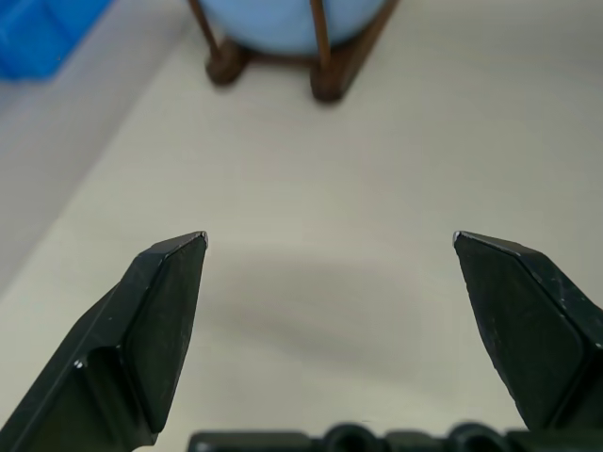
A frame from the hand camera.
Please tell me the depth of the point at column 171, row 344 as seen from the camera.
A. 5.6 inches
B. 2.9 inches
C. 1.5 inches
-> B. 2.9 inches
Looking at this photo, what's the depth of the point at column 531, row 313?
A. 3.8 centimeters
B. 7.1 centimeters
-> B. 7.1 centimeters
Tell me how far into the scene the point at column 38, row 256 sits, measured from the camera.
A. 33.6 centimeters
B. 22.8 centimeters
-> B. 22.8 centimeters
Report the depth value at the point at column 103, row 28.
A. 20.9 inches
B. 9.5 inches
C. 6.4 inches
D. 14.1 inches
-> D. 14.1 inches
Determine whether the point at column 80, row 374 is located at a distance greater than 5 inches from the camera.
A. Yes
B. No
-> B. No
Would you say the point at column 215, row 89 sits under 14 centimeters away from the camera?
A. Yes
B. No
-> B. No
